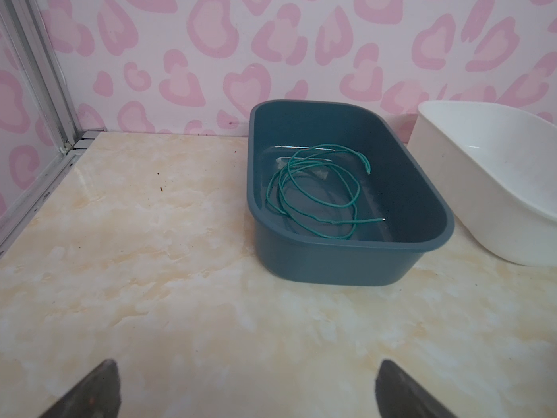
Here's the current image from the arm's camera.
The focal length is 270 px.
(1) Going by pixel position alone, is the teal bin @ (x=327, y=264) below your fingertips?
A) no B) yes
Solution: A
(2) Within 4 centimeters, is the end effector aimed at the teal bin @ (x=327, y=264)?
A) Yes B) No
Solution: B
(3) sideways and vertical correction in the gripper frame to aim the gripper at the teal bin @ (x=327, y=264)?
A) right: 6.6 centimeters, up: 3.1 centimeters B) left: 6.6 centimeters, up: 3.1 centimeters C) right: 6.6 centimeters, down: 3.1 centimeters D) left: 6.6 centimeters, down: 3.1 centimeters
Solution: C
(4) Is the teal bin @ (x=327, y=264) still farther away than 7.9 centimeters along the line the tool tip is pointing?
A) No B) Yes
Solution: B
